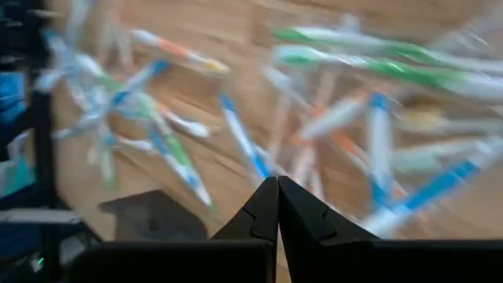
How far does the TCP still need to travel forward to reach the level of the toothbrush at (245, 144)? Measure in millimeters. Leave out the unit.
172
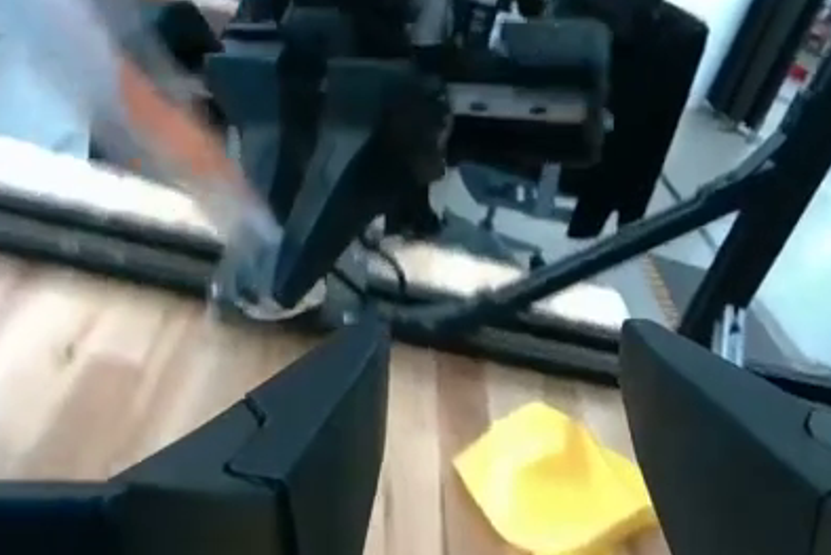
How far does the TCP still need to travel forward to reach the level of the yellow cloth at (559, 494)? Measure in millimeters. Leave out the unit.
276
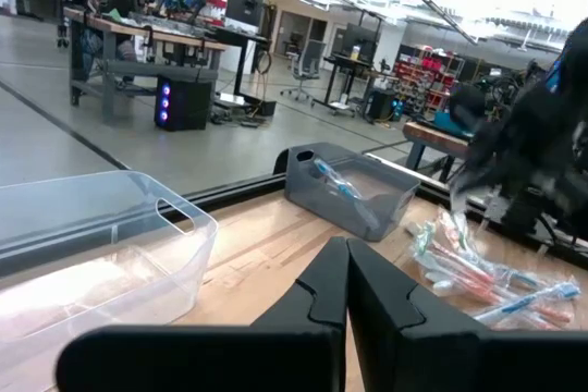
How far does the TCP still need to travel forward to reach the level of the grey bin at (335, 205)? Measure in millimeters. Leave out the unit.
402
